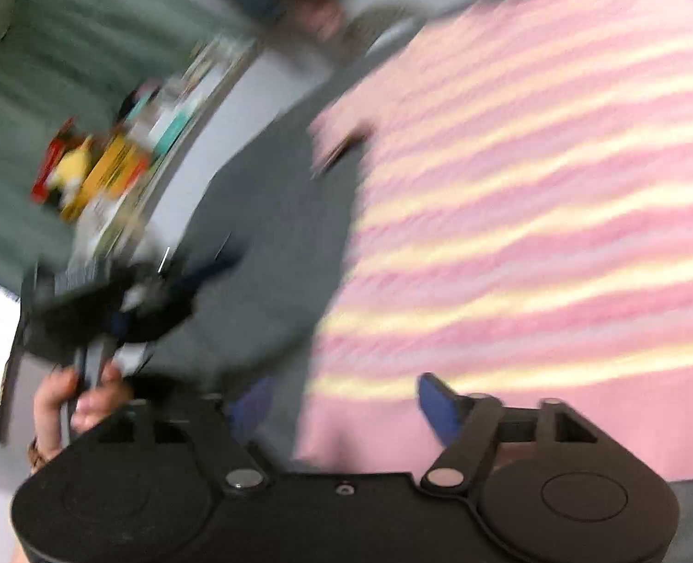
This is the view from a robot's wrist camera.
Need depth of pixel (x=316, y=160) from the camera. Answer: 52.5 centimeters
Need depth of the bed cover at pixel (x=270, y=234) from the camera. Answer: 50.9 centimeters
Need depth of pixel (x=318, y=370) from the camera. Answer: 29.6 centimeters
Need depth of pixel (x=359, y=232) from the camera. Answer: 35.3 centimeters
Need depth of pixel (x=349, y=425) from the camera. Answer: 23.9 centimeters
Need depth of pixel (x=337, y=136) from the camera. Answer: 50.4 centimeters
